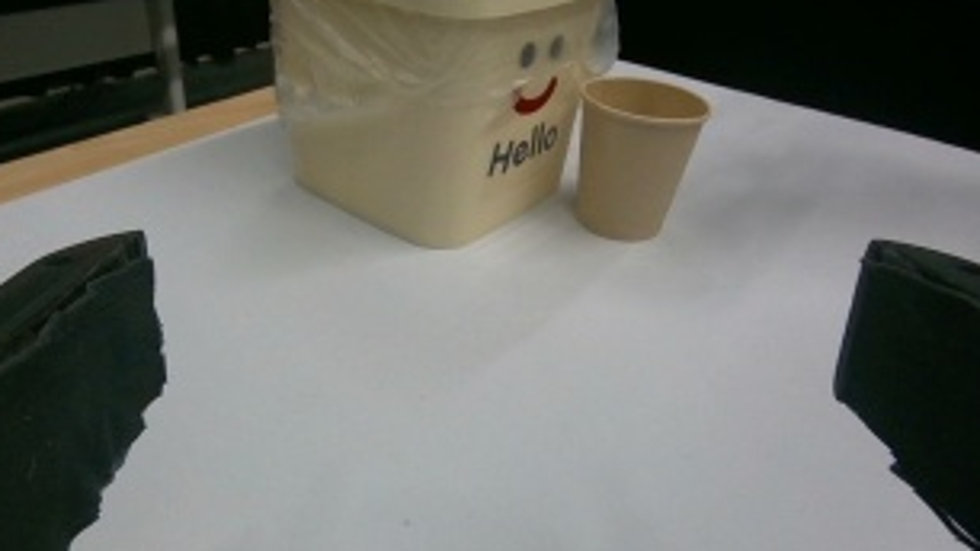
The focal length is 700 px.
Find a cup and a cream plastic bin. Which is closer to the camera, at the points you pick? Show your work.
Cup: at (629, 174), depth ≈ 39.4 cm
Cream plastic bin: at (443, 20), depth ≈ 33.0 cm
Compare the depths: 33.0 < 39.4
Answer: cream plastic bin
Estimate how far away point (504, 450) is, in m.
0.275
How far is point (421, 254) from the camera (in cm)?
39.6
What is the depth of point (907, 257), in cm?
8.2
